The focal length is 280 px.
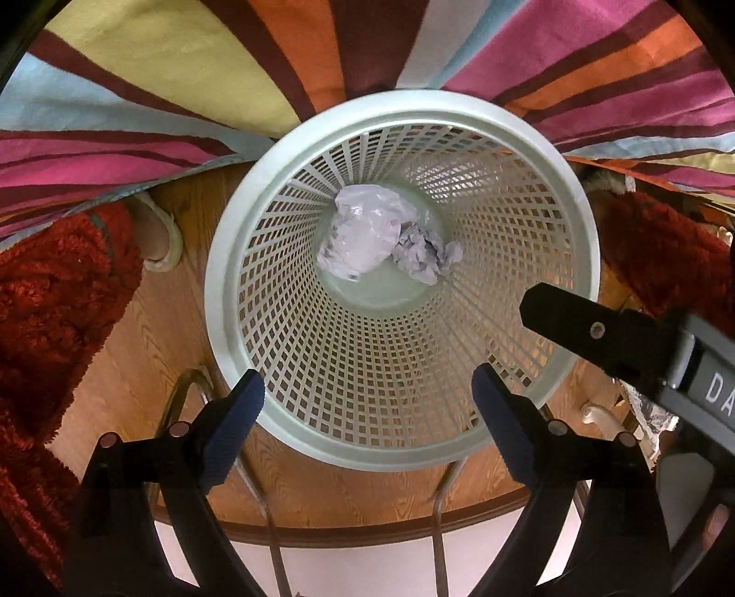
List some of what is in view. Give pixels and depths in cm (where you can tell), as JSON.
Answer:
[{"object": "white plastic packet", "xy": [359, 239], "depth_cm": 29.0}, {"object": "pale green mesh waste basket", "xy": [570, 216]}, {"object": "striped multicoloured cloth", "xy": [184, 78]}]

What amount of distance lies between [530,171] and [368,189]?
0.184m

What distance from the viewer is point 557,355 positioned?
17.5 cm

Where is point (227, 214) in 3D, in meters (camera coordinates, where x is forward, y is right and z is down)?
(0.112, -0.063, -0.038)

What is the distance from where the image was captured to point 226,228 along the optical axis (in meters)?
0.115

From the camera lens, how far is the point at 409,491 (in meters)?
0.587

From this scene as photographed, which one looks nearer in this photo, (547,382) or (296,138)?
(296,138)

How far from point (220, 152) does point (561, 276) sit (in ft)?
0.856

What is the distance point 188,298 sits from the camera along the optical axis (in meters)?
0.360

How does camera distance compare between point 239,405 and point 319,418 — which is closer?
point 239,405

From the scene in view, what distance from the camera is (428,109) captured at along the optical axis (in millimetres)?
103

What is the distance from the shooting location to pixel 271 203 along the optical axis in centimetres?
13.3

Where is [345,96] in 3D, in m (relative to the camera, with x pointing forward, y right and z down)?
(0.101, -0.010, -0.089)

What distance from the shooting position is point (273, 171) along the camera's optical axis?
108 millimetres

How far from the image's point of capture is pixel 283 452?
49.1 centimetres

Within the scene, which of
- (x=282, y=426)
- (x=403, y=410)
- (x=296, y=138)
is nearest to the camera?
(x=296, y=138)

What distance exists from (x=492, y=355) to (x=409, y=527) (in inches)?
29.37

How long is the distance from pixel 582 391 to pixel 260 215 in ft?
2.558
